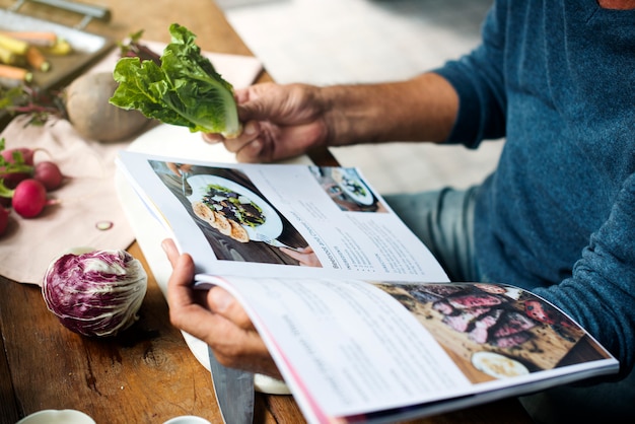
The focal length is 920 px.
the red radish at (29, 198) span across (cm): 3.5
width (the green lettuce leaf at (178, 88)) (cm): 9.1
